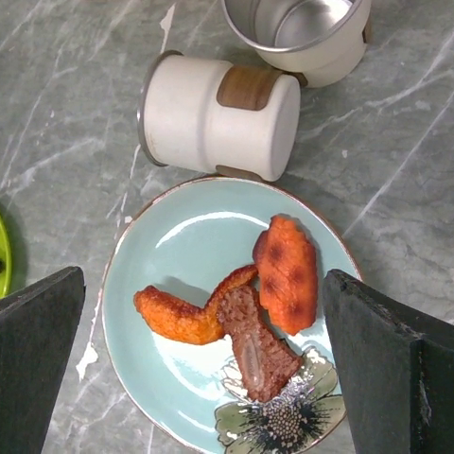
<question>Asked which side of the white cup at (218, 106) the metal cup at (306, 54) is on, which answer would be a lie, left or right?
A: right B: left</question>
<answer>B</answer>
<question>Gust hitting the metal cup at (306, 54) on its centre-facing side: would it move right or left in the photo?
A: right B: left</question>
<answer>A</answer>
